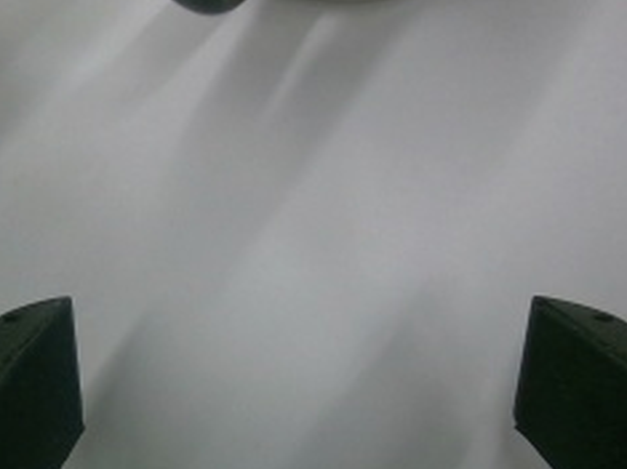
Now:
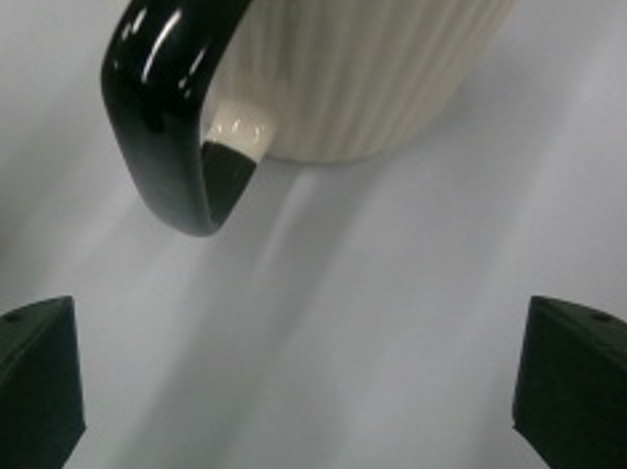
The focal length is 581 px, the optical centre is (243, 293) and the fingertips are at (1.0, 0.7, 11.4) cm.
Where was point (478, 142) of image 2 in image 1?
out of view
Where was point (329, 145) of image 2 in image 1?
out of view
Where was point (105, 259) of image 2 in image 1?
[99, 90]
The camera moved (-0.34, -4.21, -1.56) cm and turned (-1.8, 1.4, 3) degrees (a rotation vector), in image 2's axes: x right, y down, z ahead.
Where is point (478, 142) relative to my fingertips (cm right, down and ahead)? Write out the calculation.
In image 1: out of view, so can't triangulate
Depth by eye ~ 16.3 cm
Right of the camera = (x - centre x) * depth / focal length = (478 - 243) * 16.3 / 581 = 6.6 cm
Down from the camera = (y - centre y) * depth / focal length = (142 - 293) * 16.3 / 581 = -4.2 cm
From the fingertips = (right, down, depth) - fingertips = (6.6, -4.2, 16.3) - (1.0, 0.7, 11.4) = (5.6, -4.9, 4.9) cm
Would the fingertips close on that exact spot? no
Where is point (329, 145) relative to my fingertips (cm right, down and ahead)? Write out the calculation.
In image 1: out of view, so can't triangulate
Depth by eye ~ 14.2 cm
Right of the camera = (x - centre x) * depth / focal length = (329 - 243) * 14.2 / 581 = 2.1 cm
Down from the camera = (y - centre y) * depth / focal length = (145 - 293) * 14.2 / 581 = -3.6 cm
From the fingertips = (right, down, depth) - fingertips = (2.1, -3.6, 14.2) - (1.0, 0.7, 11.4) = (1.1, -4.3, 2.8) cm
Would the fingertips close on that exact spot? no
